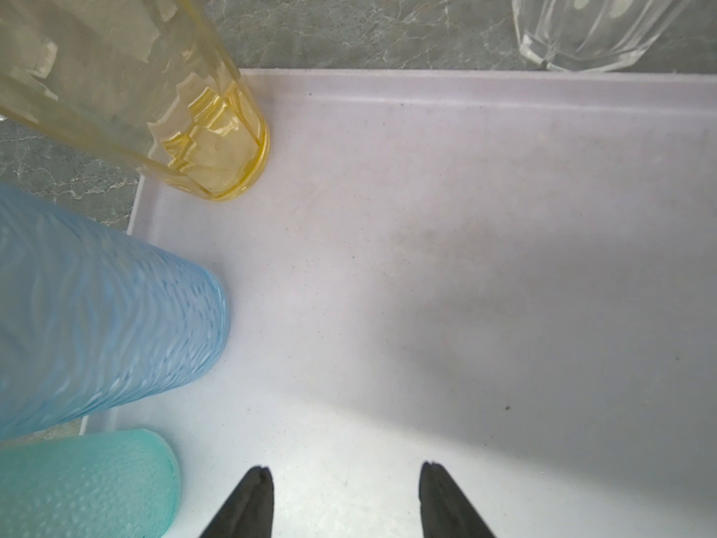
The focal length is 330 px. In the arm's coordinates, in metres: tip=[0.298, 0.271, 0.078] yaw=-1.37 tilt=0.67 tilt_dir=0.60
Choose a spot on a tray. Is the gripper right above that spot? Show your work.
Tray: at (521, 265)
Going straight down, the gripper lands at: (381, 425)
Gap right in the picture ~ 0.064 m
Gap up in the picture ~ 0.068 m
Picture right, in the arm's axes = (cos(yaw), sin(yaw)) = (cos(-1.37), sin(-1.37)) = (0.199, -0.980)
Picture up, in the arm's axes = (-sin(yaw), cos(yaw)) = (0.980, 0.199)
Move = gap right * picture right + gap up * picture up = 0.064 * (0.199, -0.980) + 0.068 * (0.980, 0.199) = (0.079, -0.049) m
New position = tip + move = (0.298, 0.271) + (0.079, -0.049) = (0.377, 0.222) m
Distance to move = sqrt(0.079**2 + (-0.049)**2) = 0.093 m
Lined up (within 0.02 m)? 0.093 >= 0.02, so no
